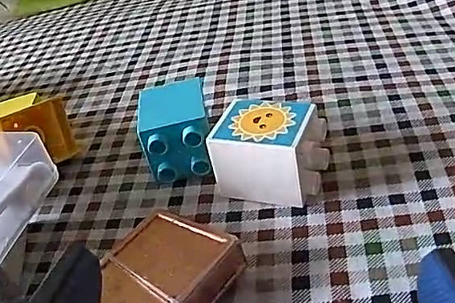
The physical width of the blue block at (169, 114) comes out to 3.2 centimetres.
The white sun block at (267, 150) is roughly 5.2 centimetres across.
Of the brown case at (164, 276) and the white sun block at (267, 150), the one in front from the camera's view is the brown case.
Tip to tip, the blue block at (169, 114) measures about 4.7 centimetres.
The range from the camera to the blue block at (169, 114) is 21.8 centimetres.
